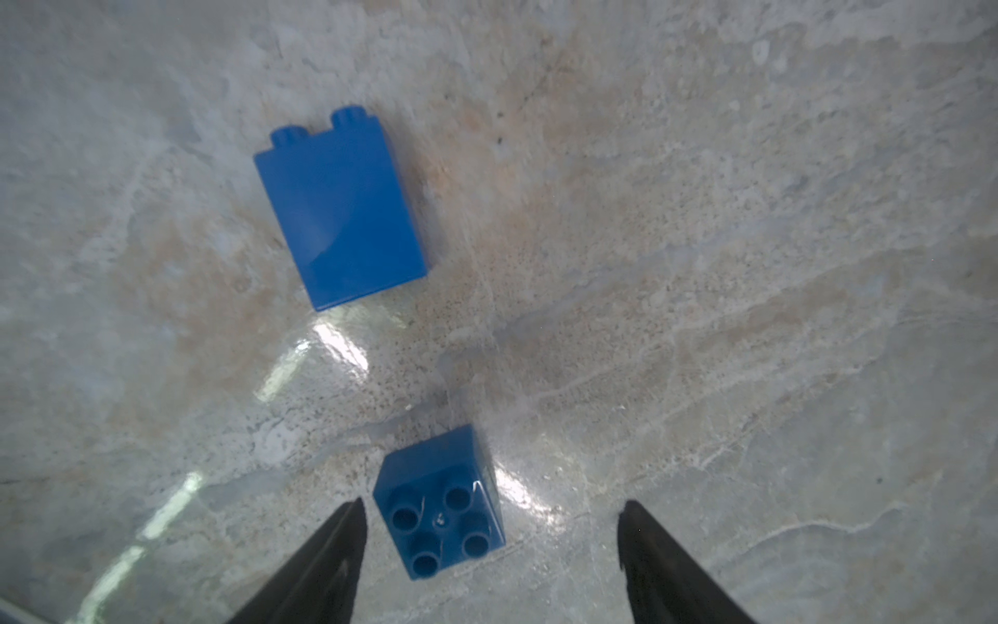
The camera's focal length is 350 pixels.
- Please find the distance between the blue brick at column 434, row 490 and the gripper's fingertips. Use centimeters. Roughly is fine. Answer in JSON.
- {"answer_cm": 2}
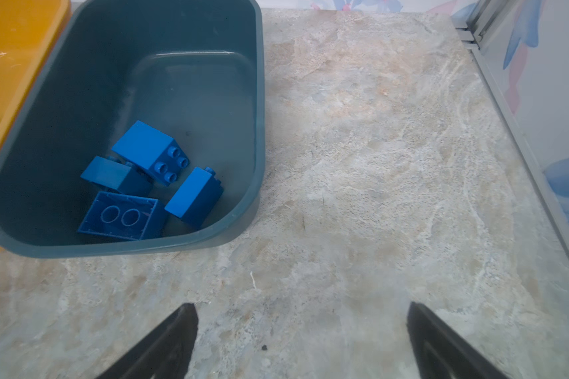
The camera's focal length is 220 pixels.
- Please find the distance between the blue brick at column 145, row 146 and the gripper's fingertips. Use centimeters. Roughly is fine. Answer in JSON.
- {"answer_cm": 18}
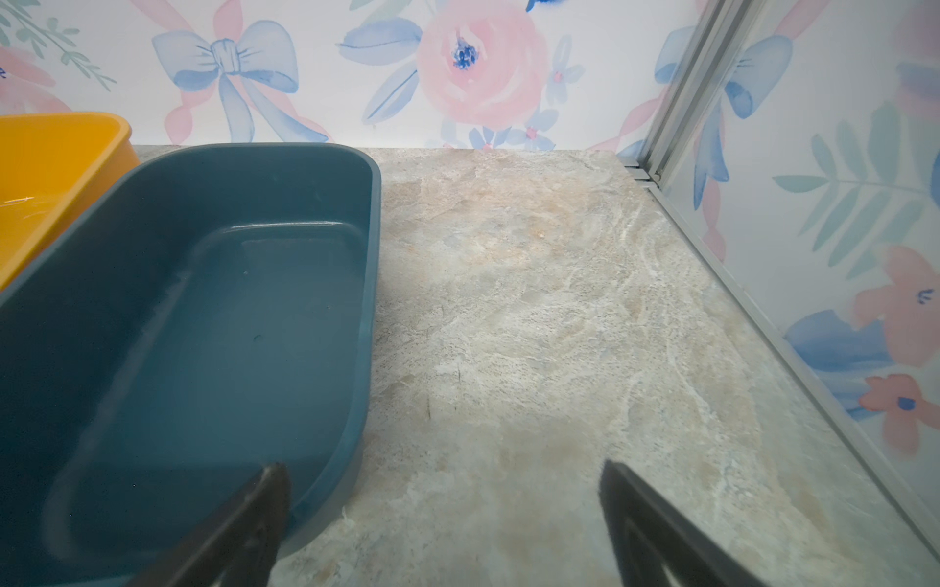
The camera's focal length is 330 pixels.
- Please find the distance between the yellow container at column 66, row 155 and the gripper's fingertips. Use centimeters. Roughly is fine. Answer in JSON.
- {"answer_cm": 40}
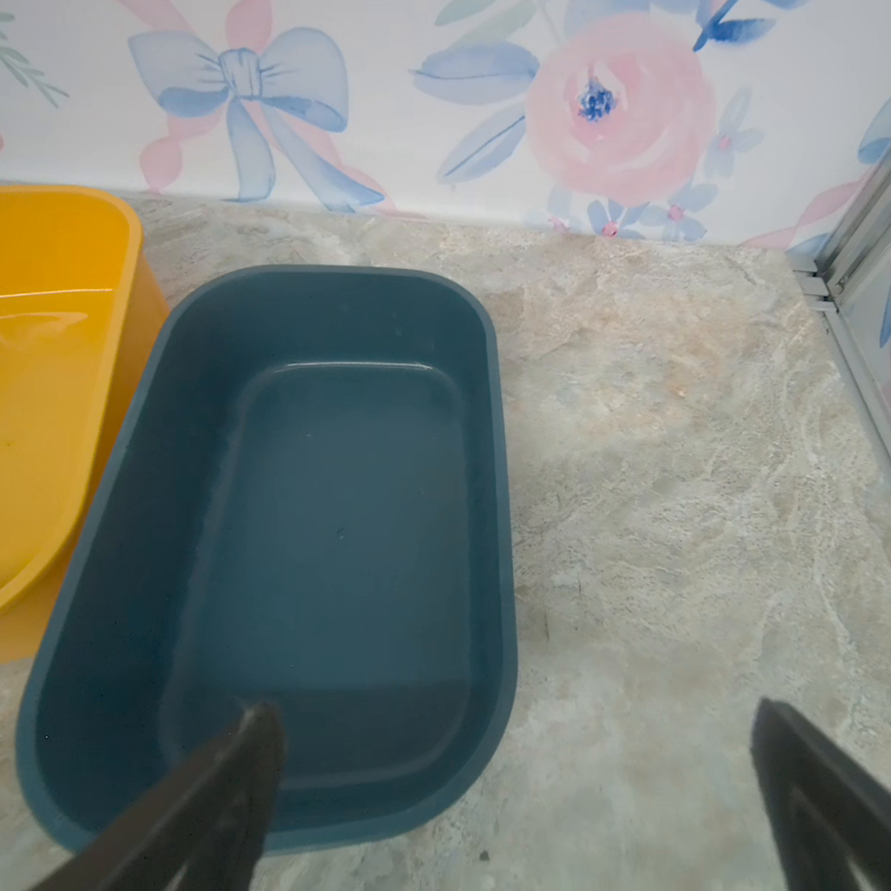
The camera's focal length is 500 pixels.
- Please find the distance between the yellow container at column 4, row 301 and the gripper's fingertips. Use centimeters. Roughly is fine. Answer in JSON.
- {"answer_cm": 41}
